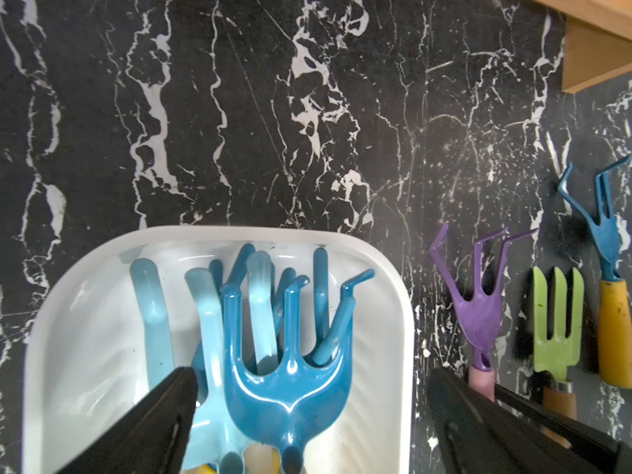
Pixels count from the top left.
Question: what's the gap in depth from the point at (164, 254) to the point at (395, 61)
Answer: about 1.6 inches

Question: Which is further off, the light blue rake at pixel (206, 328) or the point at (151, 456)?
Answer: the light blue rake at pixel (206, 328)

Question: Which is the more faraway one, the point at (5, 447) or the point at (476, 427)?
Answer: the point at (5, 447)

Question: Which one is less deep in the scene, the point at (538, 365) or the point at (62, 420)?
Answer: the point at (62, 420)

